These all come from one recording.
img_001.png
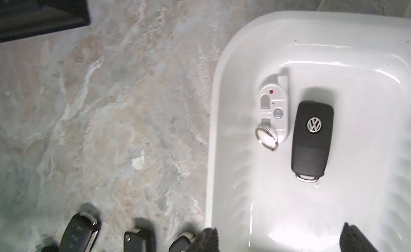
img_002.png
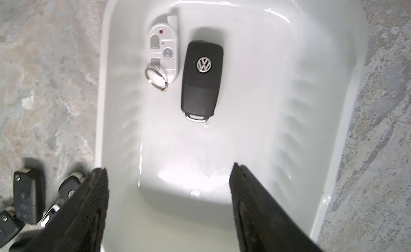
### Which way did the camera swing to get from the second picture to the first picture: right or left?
left

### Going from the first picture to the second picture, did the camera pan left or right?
right

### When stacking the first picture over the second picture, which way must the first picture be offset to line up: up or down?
up

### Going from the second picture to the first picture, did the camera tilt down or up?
up

